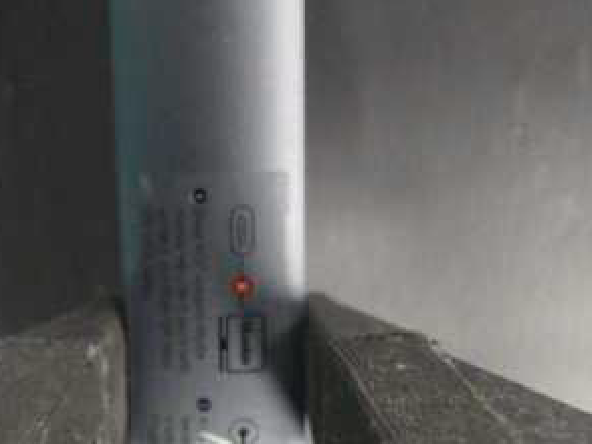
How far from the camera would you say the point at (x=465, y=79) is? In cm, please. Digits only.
18
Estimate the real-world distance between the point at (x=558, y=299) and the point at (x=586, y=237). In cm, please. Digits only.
1
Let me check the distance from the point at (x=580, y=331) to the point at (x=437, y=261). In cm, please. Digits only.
2
